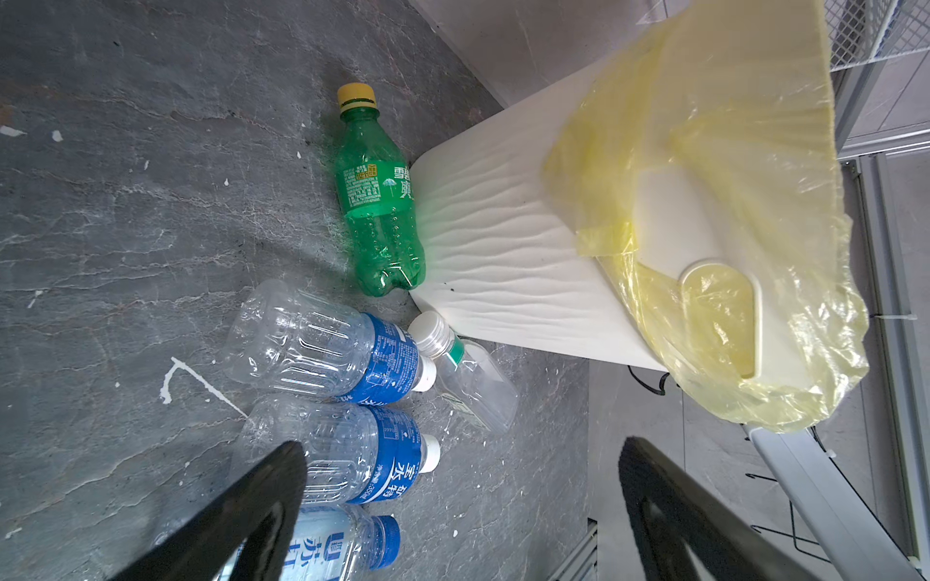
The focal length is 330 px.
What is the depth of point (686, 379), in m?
0.191
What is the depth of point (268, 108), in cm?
24.5
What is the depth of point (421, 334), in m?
0.312
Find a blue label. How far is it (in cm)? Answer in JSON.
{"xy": [395, 473], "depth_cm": 24.3}
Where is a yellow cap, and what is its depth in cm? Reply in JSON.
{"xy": [356, 95], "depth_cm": 26.1}
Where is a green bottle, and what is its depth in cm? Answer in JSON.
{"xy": [373, 174], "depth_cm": 25.0}
